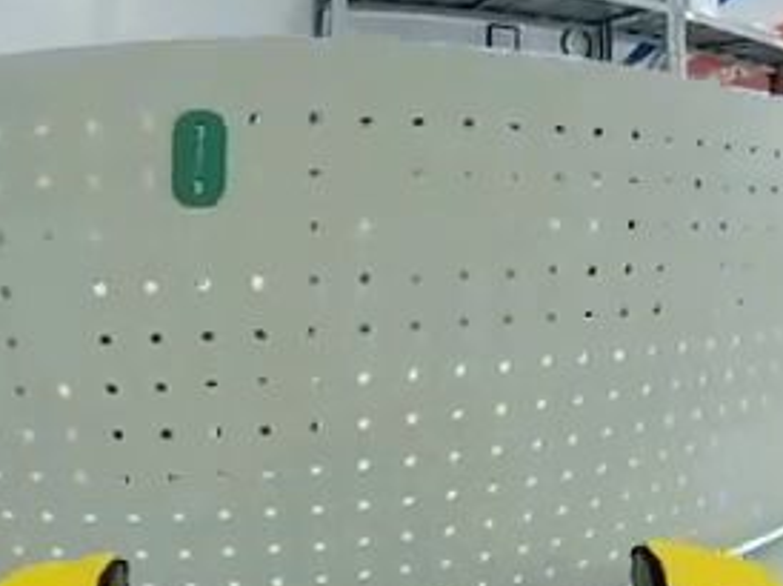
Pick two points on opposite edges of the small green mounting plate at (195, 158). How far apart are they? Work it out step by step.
Physical span: about 4.5 cm
Opposite edges: (200, 110), (200, 207)
Span in pixels = 207 - 110 = 97 px
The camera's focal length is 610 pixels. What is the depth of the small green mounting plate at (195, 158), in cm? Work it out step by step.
Depth = focal length * physical span / span in pixels = 610 * 4.5 / 97 = 28.3 cm
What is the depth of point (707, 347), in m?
0.35
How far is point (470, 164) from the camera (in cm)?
29.5
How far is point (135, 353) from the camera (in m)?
0.28
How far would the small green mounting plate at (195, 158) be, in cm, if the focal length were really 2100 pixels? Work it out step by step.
Depth = focal length * physical span / span in pixels = 2100 * 4.5 / 97 = 97.4 cm
